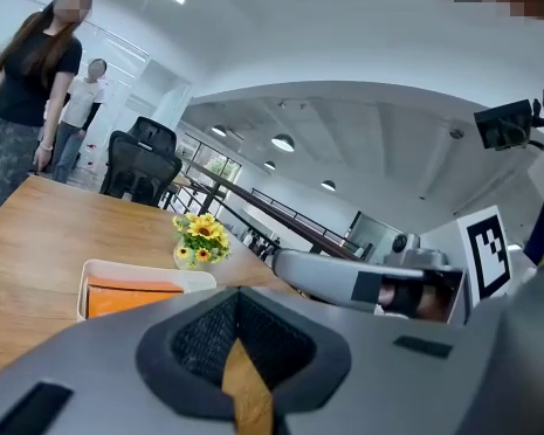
how far between the surface at (308, 85) and the packet at (130, 296)
I need it in metres. Number only.
Answer: 1.92
Is the surface at (157, 195) nearer to the camera than the packet at (130, 296), or the other way round?
Answer: packet at (130, 296)
Has the surface at (308, 85) got more than 0.59 metres of space between it and the camera?
Answer: Yes
please estimate depth for the surface at (366, 69)
I need it in metres. Number only.
Answer: 1.09
